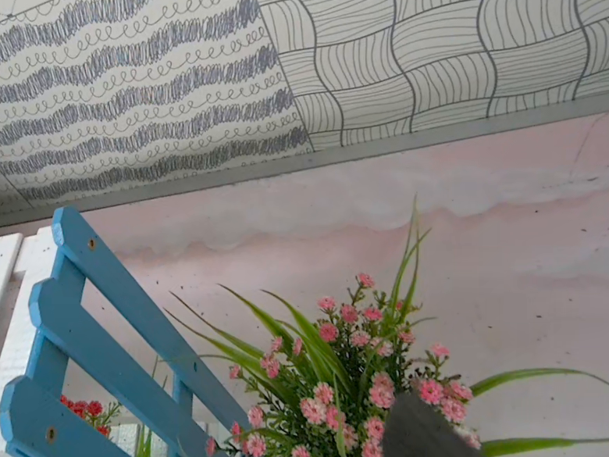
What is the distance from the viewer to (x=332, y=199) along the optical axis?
57.3 cm

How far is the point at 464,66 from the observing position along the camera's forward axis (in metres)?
0.55

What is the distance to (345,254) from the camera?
53.6 cm

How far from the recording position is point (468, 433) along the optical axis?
0.31 metres

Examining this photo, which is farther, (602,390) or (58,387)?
(602,390)

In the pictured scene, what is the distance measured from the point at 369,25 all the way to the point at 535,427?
0.31 meters

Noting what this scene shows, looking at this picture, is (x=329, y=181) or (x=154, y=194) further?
(x=154, y=194)

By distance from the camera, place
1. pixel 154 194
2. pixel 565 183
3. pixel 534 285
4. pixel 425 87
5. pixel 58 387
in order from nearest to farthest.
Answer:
pixel 58 387
pixel 534 285
pixel 565 183
pixel 425 87
pixel 154 194

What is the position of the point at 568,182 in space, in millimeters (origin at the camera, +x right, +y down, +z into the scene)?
(202, -42, 527)

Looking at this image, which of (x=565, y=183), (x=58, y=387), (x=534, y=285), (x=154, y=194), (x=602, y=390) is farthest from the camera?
(x=154, y=194)

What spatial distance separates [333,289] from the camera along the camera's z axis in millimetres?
520

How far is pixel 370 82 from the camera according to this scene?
0.55m

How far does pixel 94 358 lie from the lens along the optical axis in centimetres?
23.5

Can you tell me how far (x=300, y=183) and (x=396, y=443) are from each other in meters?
0.49

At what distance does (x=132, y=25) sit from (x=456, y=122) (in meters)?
0.34

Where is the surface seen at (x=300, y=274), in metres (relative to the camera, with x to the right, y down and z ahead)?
(-0.009, 0.038, 0.535)

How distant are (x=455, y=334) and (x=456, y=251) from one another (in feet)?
0.23

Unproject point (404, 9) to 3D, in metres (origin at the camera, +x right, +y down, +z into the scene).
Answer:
(0.084, -0.180, 0.495)

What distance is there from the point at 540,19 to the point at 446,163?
5.35 inches

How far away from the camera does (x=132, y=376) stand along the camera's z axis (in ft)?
0.86

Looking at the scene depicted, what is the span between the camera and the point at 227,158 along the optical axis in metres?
0.63

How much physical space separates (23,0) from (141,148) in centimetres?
22.0

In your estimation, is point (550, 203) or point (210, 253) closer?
point (550, 203)
